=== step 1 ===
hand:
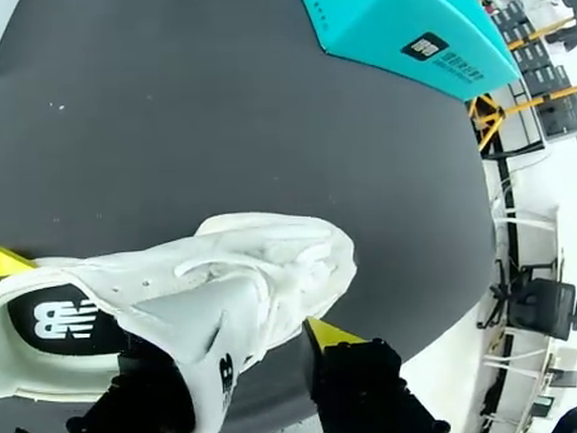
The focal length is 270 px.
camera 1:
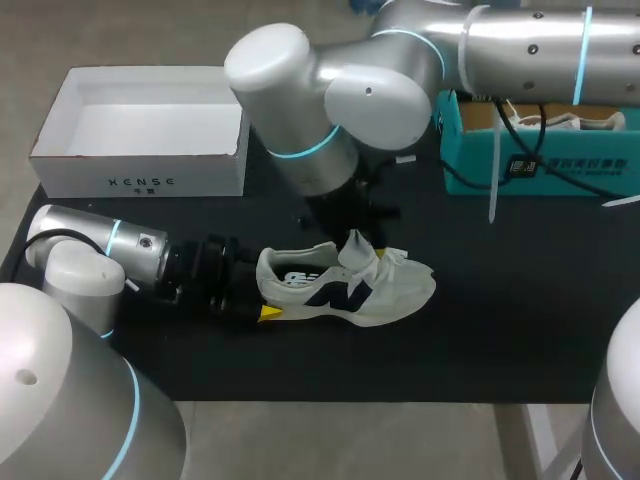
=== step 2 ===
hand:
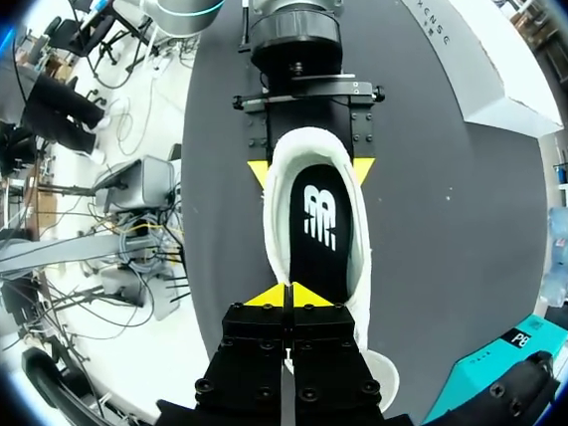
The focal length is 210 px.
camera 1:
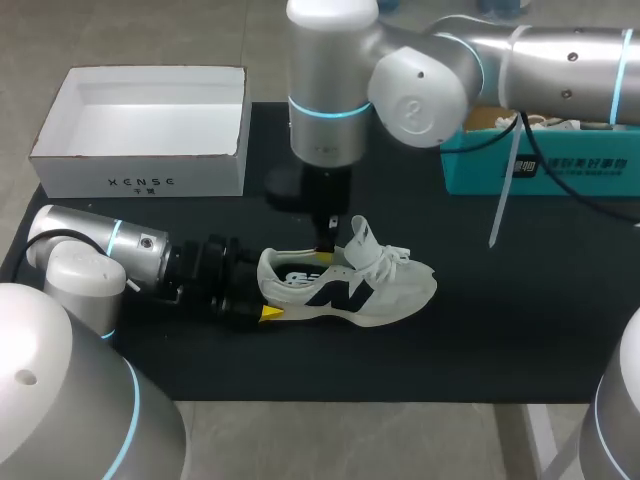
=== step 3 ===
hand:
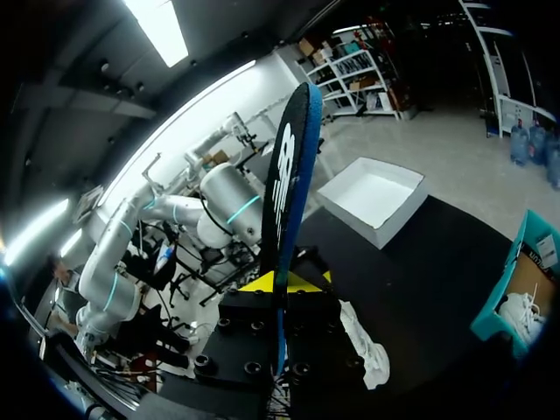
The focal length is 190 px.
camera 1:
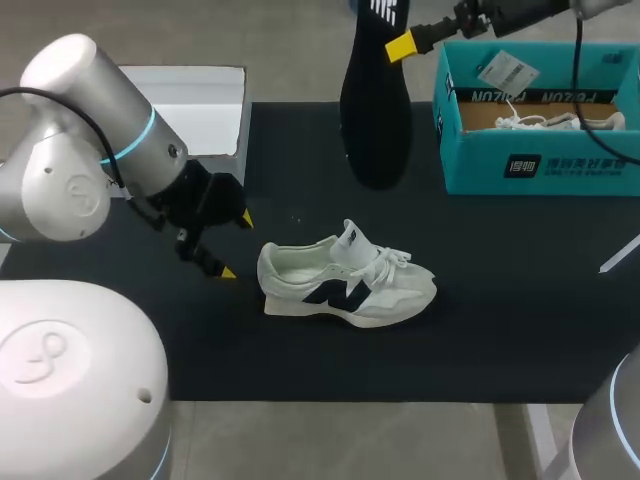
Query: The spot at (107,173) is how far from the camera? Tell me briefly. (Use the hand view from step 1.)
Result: Around 18.1cm.
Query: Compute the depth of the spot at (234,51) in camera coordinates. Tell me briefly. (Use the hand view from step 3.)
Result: That's 333.5cm.
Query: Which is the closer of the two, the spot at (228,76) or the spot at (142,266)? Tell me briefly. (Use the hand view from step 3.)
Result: The spot at (142,266) is closer to the camera.
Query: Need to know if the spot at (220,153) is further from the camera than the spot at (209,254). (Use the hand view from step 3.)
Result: Yep.
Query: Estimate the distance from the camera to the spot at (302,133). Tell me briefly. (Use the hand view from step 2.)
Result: 12.0cm, roughly.
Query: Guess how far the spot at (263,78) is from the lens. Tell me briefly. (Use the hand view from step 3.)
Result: About 389.3cm.
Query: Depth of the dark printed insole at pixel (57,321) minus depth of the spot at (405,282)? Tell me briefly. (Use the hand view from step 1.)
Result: About -19.1cm.
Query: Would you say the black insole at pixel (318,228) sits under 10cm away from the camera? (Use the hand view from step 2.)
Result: Nope.
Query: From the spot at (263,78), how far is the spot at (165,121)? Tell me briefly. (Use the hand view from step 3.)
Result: About 266.6cm.
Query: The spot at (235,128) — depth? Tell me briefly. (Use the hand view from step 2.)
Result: The spot at (235,128) sits about 24.8cm away.
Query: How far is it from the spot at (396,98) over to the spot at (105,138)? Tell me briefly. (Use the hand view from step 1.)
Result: Just about 36.5cm.
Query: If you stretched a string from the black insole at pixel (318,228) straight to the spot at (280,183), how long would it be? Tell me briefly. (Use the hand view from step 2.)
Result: Estimated: 6.7cm.
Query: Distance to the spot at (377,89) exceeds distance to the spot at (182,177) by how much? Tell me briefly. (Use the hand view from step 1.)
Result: Close to 11.7cm.
